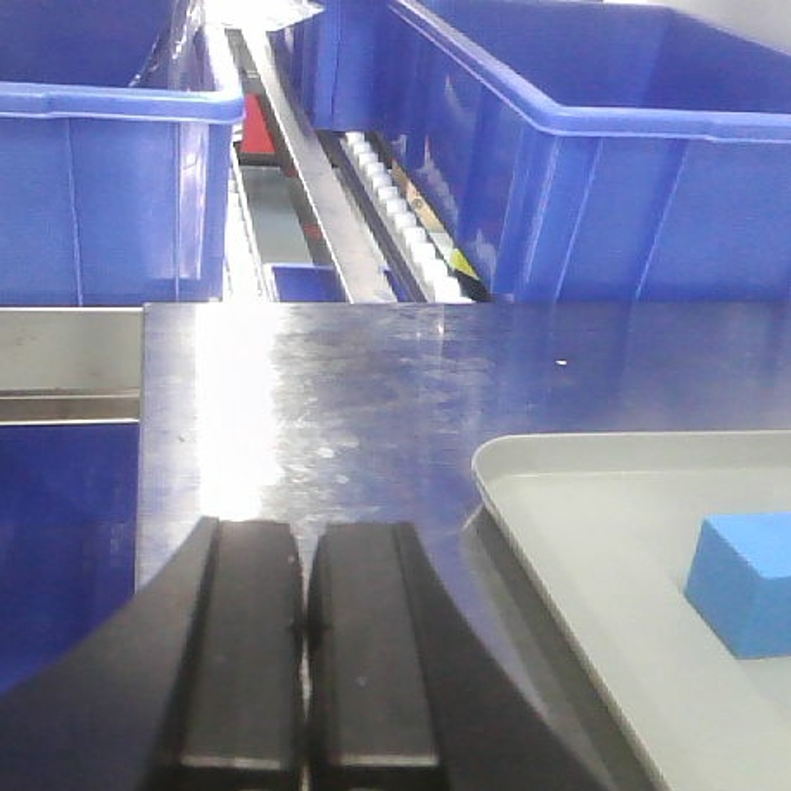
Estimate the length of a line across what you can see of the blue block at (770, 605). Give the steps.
Actual size ≈ 4.9 cm
Edge pixels: (768, 514), (772, 657)
Size in the image = √((772 - 768)² + (657 - 514)²) = 143 px
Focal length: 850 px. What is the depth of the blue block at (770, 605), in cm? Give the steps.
Depth = focal length · actual size / size in the image = 850 · 4.9 / 143 = 29.1 cm
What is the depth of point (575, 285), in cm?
63.5
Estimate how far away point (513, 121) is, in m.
0.62
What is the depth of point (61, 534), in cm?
122.5
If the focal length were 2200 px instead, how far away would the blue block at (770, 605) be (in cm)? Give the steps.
Depth = focal length · actual size / size in the image = 2200 · 4.9 / 143 = 75.4 cm
